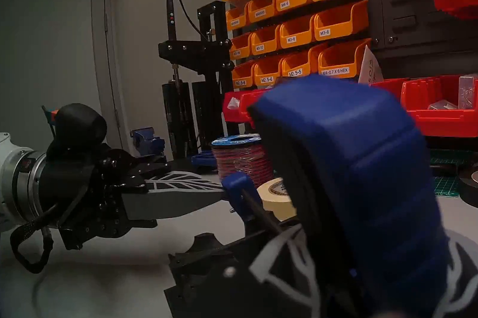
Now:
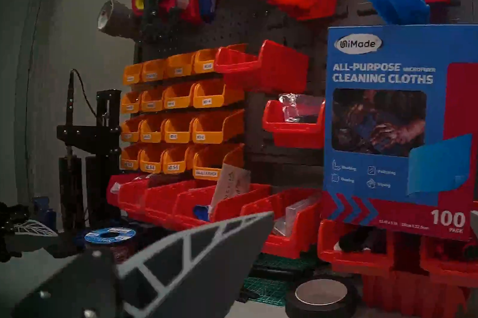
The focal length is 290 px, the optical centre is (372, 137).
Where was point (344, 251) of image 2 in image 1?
out of view
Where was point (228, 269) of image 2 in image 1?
on the gripper
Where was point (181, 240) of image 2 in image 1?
on the gripper
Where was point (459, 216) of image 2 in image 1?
out of view
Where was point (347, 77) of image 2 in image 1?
out of view
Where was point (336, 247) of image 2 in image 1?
out of view
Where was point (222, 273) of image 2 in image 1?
on the gripper
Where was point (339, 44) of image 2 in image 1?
out of view
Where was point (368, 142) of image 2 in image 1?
out of view
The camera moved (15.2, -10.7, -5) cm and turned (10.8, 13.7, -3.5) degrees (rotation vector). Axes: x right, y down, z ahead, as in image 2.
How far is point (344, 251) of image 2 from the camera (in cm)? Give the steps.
Match in image 1: out of view, so can't triangulate
Depth by eye ≈ 37.6 cm
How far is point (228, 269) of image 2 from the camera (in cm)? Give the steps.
Match in image 1: it moves with the camera, so can't triangulate
Depth by eye ≈ 8.0 cm
